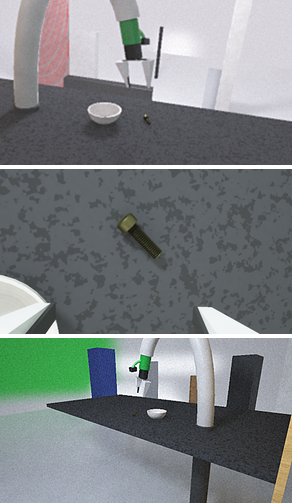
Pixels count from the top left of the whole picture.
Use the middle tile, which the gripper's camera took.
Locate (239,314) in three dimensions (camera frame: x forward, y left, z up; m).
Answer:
(0.314, -0.105, -0.071)

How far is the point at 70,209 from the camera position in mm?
256

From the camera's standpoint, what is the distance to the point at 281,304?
1.063ft

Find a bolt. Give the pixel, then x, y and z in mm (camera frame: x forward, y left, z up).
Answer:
(139, 235), at (260, 7, 15)

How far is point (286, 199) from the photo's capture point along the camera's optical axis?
30.4cm

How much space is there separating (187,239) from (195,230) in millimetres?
13

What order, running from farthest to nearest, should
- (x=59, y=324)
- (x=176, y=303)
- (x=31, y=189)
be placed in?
1. (x=176, y=303)
2. (x=59, y=324)
3. (x=31, y=189)

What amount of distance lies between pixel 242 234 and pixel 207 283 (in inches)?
2.55

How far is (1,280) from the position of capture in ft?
0.69

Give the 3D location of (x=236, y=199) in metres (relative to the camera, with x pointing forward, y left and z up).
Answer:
(0.291, -0.095, 0.054)

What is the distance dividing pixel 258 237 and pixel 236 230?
2.8 centimetres

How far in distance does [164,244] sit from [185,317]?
0.273 ft

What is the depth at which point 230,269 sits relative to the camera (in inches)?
11.90

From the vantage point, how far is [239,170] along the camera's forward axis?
0.29 m

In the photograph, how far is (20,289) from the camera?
24.2cm

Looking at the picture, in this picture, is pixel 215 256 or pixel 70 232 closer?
pixel 70 232

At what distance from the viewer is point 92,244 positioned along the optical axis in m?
0.27

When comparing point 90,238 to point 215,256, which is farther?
point 215,256
